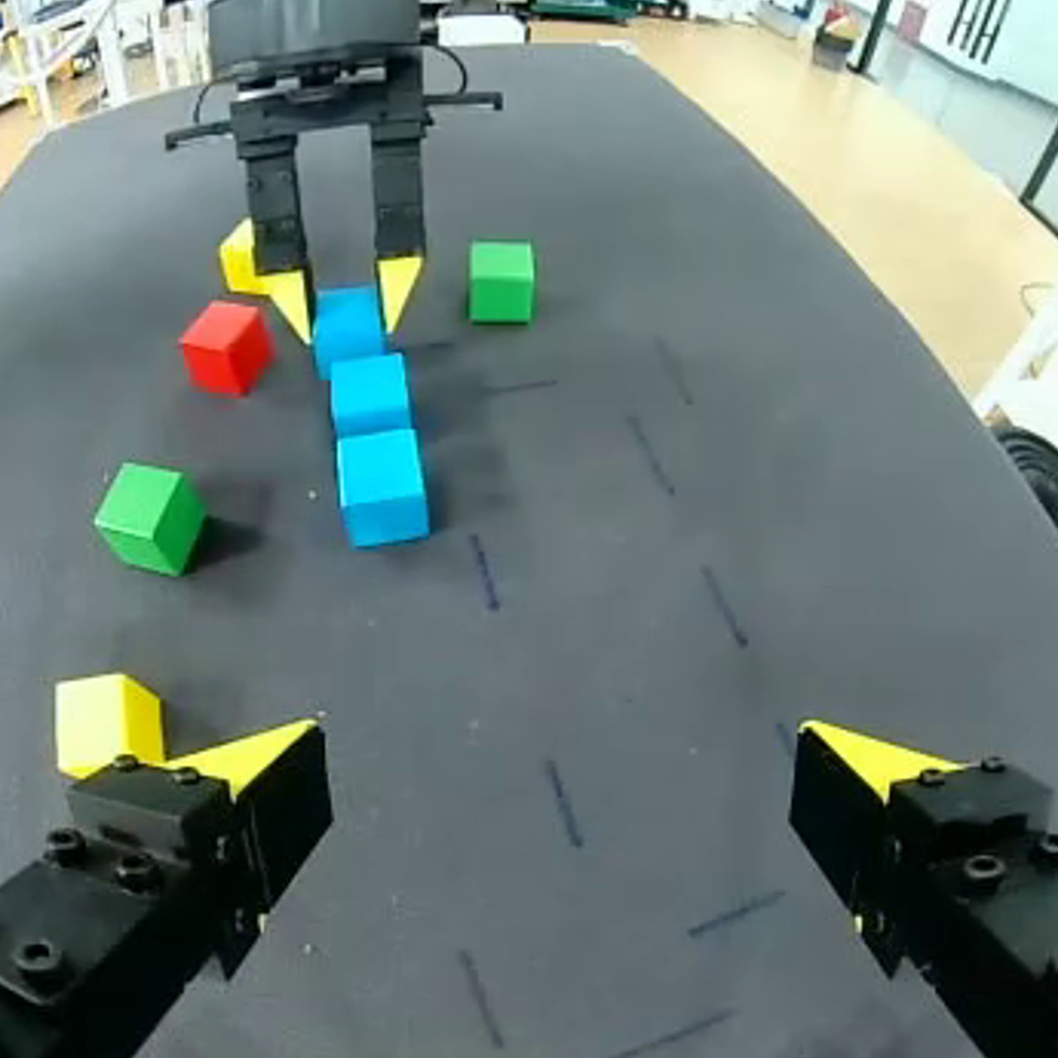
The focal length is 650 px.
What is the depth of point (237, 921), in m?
0.063
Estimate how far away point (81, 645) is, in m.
0.192
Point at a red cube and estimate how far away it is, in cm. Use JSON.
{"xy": [228, 345], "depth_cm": 24.7}
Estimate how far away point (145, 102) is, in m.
0.466
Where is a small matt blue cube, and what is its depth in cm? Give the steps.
Pixel: (384, 495)
Endpoints: (372, 433), (390, 542)
Apparent span = sqrt((390 - 372)**2 + (542 - 433)**2) = 110 px
True span ~ 4.0 cm
Depth = focal length * true span / apparent span = 650 * 4.0 / 110 = 23.6 cm
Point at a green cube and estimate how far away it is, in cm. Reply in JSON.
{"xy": [498, 265], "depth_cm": 29.6}
